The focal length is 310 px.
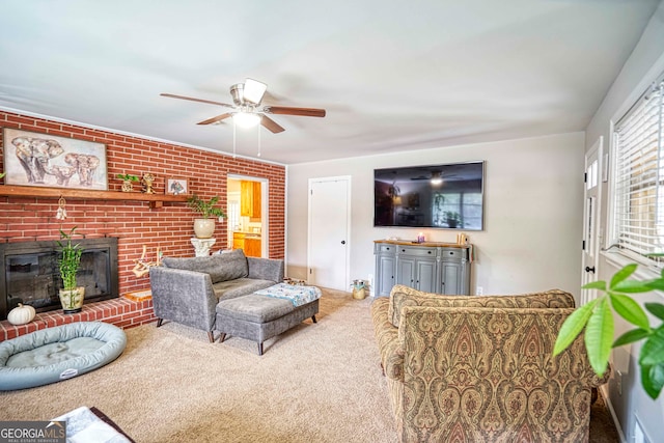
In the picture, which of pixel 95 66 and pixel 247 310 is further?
pixel 247 310

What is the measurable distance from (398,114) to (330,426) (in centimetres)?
263

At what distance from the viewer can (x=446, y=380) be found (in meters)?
1.56

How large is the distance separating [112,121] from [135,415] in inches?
113

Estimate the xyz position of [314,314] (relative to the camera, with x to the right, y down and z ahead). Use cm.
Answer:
(-20, 111, 366)

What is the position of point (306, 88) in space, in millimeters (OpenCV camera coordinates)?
(-196, -1026, 2393)

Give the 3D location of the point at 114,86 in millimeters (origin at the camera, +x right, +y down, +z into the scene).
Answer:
(-1685, -1046, 2400)

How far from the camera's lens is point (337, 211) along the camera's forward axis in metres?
5.34

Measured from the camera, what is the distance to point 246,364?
267cm

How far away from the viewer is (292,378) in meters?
2.46

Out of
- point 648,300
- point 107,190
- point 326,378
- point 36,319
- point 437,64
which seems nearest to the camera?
point 648,300

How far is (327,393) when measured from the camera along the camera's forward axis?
2260 millimetres

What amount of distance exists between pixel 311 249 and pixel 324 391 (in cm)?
348

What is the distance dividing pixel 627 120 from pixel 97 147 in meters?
4.83

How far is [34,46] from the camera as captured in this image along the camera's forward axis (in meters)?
1.84

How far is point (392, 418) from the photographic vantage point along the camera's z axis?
2.00 m

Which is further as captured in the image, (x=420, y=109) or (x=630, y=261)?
(x=420, y=109)

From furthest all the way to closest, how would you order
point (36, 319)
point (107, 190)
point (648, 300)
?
point (107, 190) → point (36, 319) → point (648, 300)

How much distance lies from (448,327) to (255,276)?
10.1 feet

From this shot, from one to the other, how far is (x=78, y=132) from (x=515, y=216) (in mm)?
5202

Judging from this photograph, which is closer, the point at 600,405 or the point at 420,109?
the point at 600,405

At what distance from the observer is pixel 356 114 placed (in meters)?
2.99

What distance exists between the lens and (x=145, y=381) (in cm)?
238
